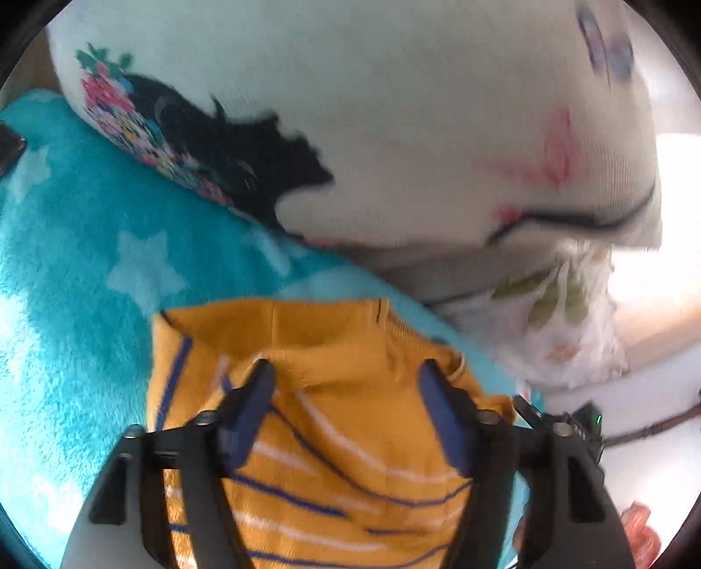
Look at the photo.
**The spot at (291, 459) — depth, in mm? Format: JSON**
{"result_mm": 137}

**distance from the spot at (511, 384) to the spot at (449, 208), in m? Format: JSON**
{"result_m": 0.451}

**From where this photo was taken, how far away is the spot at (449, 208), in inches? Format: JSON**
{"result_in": 4.6}

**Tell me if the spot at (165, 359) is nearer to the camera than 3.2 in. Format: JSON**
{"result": false}

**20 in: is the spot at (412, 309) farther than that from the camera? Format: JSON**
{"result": false}

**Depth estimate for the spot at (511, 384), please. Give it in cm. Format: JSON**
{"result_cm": 42.0}

